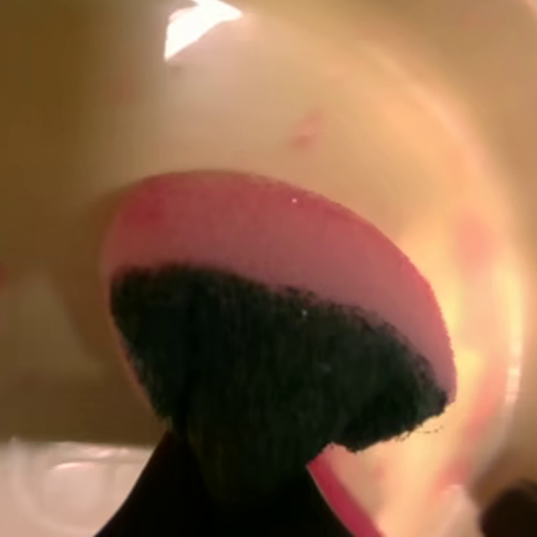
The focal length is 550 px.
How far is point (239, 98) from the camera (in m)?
0.08
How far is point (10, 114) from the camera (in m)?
0.07
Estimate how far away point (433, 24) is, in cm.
8.4
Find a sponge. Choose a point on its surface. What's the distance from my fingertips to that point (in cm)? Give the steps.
Where the fingertips would meet: pixel (219, 429), depth ≈ 9.5 cm
Sponge: pixel (281, 328), depth ≈ 7.6 cm
Forward = object depth − fingertip depth = 7.6 − 9.5 = -1.9 cm
Right of the fingertips ≈ 0.9 cm
Down from the fingertips ≈ -2.1 cm
Total distance = √(forward² + right² + down²) = √((-1.9)² + 0.9² + (-2.1)²) = 3.0 cm
